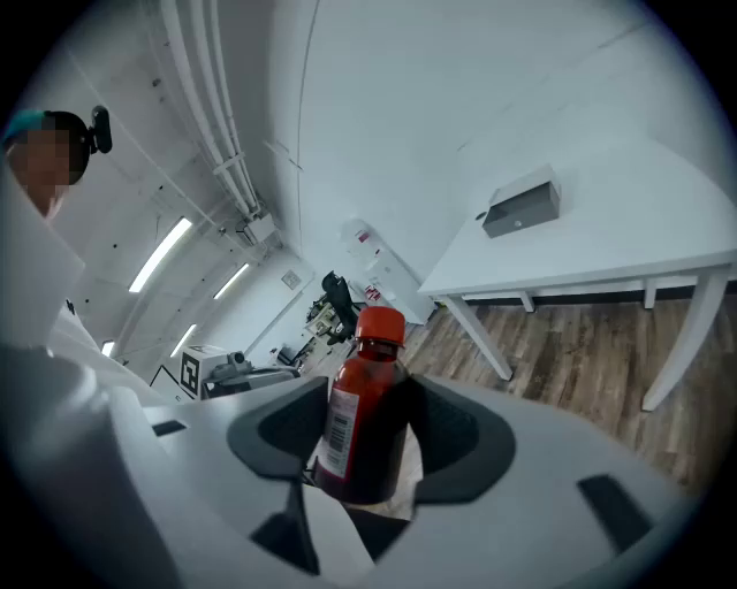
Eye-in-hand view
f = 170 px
How far from the bottle at <362, 415> is pixel <341, 161>? I need it in m. -> 1.45 m
What depth does the camera see pixel <265, 272> at? I need it in m. -> 3.96 m
Tell me the distance from the viewpoint to the bottle at <362, 415>. I need it in m. -> 0.08 m
Estimate, in the real 3D scene, the distance from pixel <335, 254> to pixel <265, 272>. I need it in m. -> 2.53 m
If I'm looking through this camera, how far away is pixel <296, 142>? I need it in m. -> 1.11 m
Say the depth of pixel <218, 303>. I need it in m. -> 3.48 m
Range to pixel <341, 161>? I need it in m. -> 1.09 m
depth of pixel <305, 397>
I need it in m. -> 0.07 m
